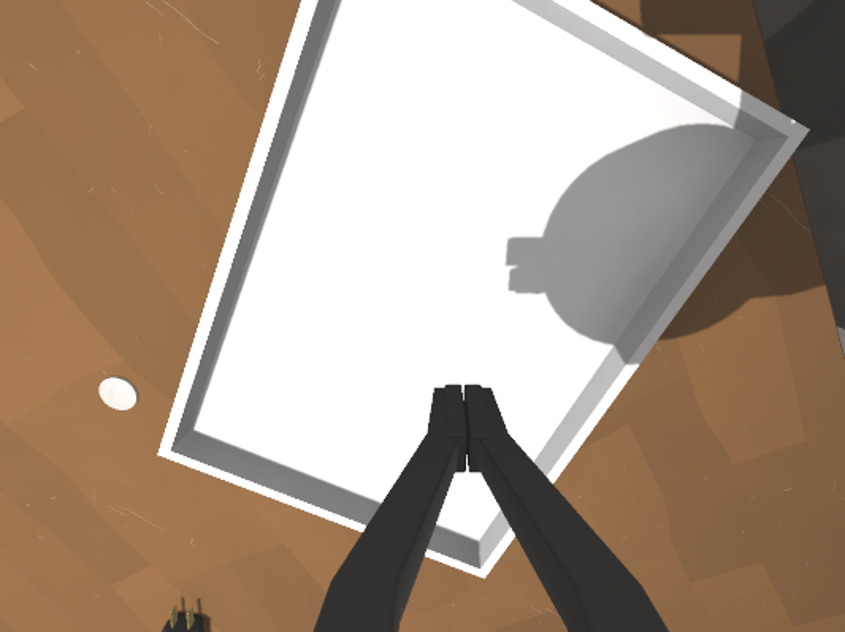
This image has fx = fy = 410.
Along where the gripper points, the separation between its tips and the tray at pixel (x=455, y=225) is 10 centimetres.
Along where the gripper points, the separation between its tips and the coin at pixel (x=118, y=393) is 10 centimetres.
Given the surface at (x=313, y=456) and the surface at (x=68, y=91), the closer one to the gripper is the surface at (x=313, y=456).
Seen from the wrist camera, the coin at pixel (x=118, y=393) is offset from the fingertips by 21 centimetres to the left.
